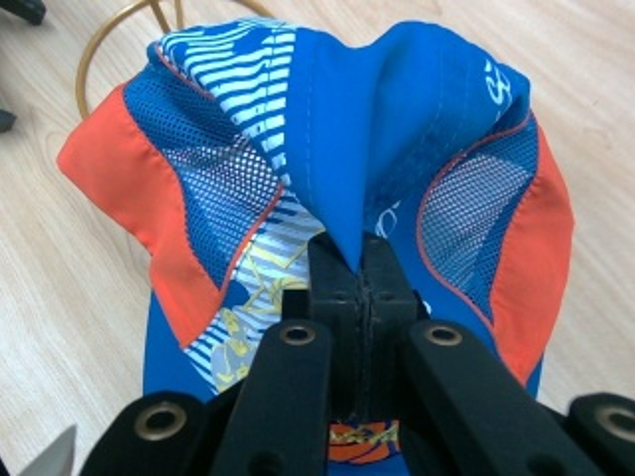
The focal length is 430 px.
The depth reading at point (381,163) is 5 inches.
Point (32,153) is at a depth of 12 inches.
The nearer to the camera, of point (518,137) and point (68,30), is point (518,137).
